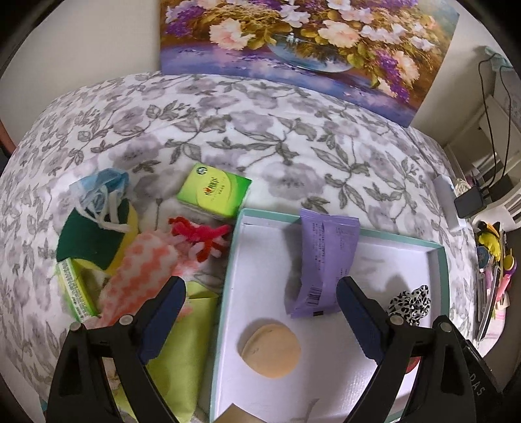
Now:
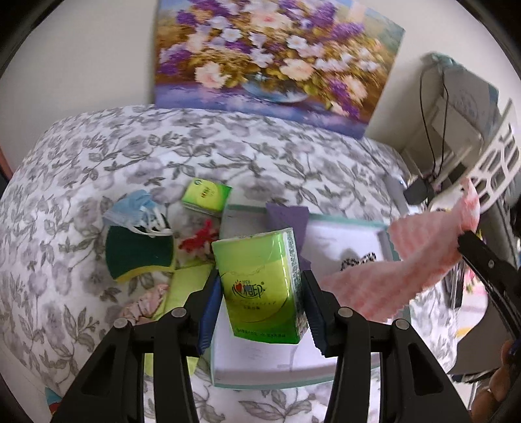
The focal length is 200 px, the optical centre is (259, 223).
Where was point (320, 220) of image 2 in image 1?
[370, 237]
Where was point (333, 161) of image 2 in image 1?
[382, 152]
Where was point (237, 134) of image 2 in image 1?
[262, 105]
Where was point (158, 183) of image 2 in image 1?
[151, 168]
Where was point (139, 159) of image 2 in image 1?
[131, 136]
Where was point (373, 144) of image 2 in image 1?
[418, 135]
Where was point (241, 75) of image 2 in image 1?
[268, 34]
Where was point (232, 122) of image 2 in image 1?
[256, 91]
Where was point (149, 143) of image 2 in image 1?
[147, 115]
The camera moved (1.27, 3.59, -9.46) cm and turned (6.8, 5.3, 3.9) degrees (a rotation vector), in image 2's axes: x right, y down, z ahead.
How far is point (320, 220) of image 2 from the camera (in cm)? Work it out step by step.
Match in image 1: (370, 237)
Lens distortion: too large to triangulate
Depth ~ 30.3 cm
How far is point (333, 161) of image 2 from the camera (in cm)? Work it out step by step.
Match in image 1: (382, 152)
Lens distortion: too large to triangulate
Depth ~ 41.8 cm
